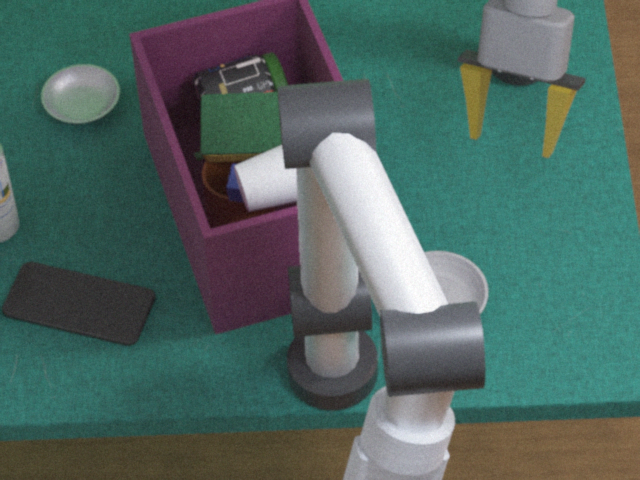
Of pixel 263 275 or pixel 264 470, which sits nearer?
pixel 263 275

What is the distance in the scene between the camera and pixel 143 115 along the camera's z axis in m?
2.36

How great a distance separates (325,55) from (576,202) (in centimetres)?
33.4

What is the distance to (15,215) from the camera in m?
2.31

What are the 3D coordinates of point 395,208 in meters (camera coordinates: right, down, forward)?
(0.063, -0.026, 1.739)

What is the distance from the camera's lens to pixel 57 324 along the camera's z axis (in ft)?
7.35

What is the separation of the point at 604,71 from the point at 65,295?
2.270 ft

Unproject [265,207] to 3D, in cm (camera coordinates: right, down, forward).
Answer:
(-5.7, -3.4, 218.2)

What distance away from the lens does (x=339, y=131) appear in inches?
69.21

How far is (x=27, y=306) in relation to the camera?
2.25 metres

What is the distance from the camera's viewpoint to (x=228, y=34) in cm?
231.4

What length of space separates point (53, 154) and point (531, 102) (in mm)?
559

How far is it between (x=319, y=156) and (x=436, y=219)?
1.900 ft

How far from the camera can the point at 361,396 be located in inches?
85.27

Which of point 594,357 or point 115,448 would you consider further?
point 115,448

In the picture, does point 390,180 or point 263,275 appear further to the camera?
point 390,180

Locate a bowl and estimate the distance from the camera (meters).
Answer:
[80, 93], 2.448 meters

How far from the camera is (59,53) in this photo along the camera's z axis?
8.181 feet
